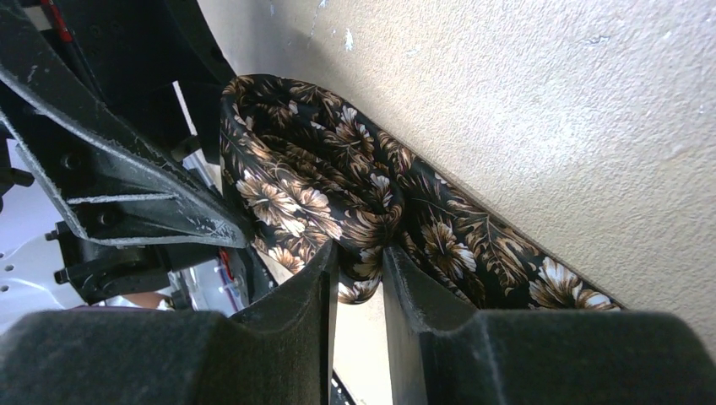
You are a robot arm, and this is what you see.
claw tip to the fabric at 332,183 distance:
0.031 m
